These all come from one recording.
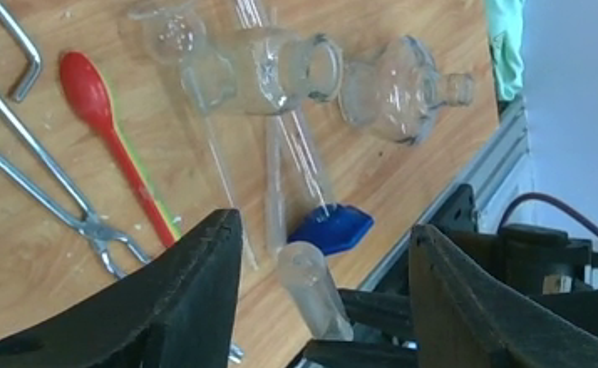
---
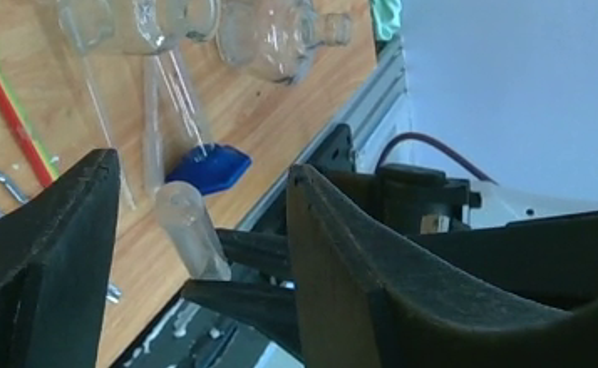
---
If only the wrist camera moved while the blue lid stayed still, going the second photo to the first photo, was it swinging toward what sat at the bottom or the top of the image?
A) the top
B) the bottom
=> A
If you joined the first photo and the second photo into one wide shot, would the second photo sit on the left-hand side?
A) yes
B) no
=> B
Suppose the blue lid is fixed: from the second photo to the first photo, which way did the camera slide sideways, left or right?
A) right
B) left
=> B
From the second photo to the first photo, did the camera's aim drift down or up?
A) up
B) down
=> A
